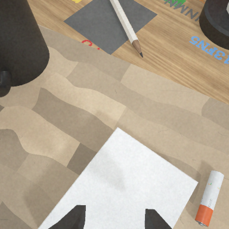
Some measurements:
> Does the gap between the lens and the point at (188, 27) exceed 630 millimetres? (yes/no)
No.
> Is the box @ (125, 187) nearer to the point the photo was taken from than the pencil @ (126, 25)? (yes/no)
Yes.
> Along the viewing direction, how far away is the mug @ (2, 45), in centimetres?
The camera is 17.5 centimetres from the mug @ (2, 45).
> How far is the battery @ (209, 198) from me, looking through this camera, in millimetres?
The camera is 165 millimetres from the battery @ (209, 198).
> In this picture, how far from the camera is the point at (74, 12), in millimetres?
Looks like 272 millimetres.
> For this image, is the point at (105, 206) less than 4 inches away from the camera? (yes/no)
No.
